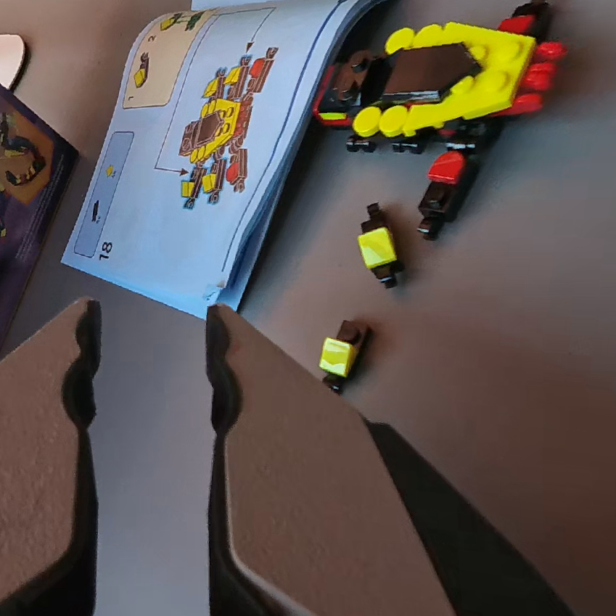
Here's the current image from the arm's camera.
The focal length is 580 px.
Does pixel (369, 22) lie beyond 50 cm of the camera? Reply YES or NO.
Answer: NO
Let me check the distance from pixel (47, 277) to pixel (107, 461).
Answer: 10.0 cm
Of the two, pixel (146, 532) and pixel (47, 277), which is closest to the camera?
Answer: Pixel (146, 532)
Depth to pixel (291, 575), please.
Answer: 6.9 cm
Camera distance of pixel (107, 461)?
Answer: 19.3 cm
Please compute the straight-line distance between pixel (146, 532) and pixel (369, 22).
Answer: 19.0 cm
